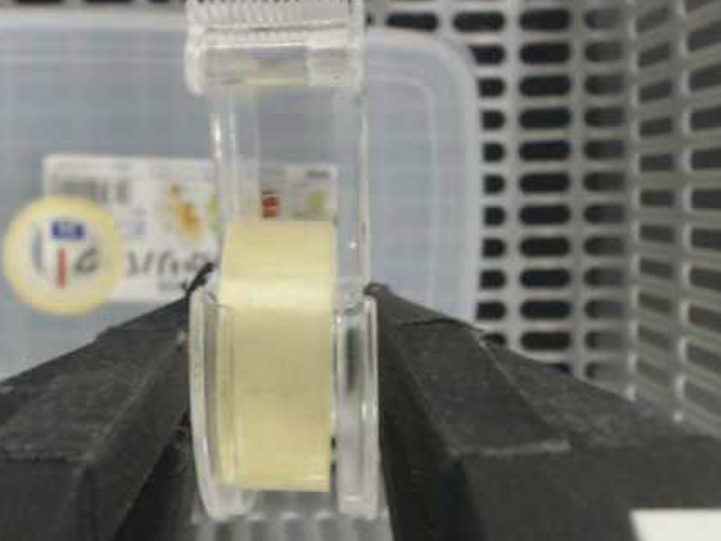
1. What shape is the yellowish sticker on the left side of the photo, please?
The yellowish sticker is round.
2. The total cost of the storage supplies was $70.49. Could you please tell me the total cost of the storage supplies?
The total cost of the storage supplies was $70.49.
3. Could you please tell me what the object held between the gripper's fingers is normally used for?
It is a tape dispenser, normally used for holding and cutting pieces of sticky tape.
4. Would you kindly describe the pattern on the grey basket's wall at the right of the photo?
The basket's wall has rows of elongated, rounded slots.
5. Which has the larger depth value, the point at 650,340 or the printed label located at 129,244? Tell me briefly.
The point at 650,340 is farther.
